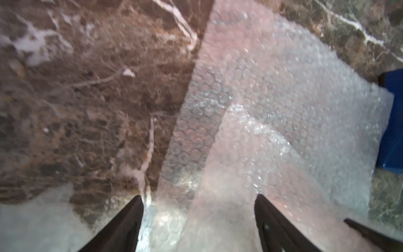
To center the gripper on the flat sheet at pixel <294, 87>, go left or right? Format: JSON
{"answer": "right"}
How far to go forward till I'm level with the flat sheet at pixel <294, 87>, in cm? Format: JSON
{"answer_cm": 11.6}
